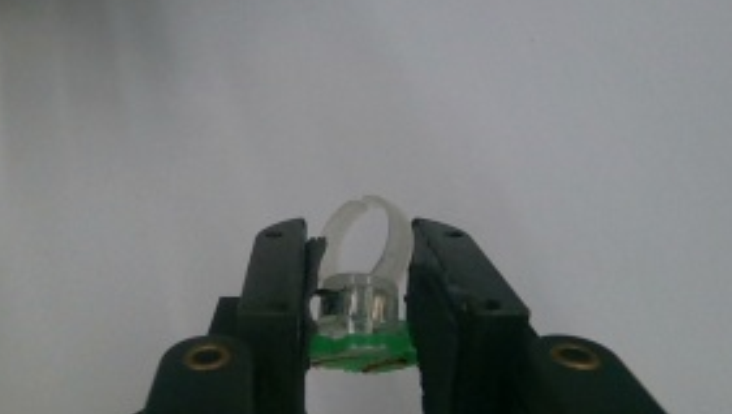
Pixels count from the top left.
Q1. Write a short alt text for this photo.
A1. A black two-fingered gripper holds a small clear plastic ring with a green base in front of a plain pale background.

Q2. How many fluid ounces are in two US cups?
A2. There are 16 US fluid ounces in two US cups.

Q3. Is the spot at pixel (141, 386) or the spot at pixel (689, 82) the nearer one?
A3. the spot at pixel (141, 386)

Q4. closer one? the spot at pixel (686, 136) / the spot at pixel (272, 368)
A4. the spot at pixel (272, 368)

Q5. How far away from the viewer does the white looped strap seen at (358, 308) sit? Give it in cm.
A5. 8.1 centimetres

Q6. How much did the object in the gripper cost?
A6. The photo doesn't show a price, so I can't tell what it cost.

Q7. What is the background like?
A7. A plain, pale grey surface

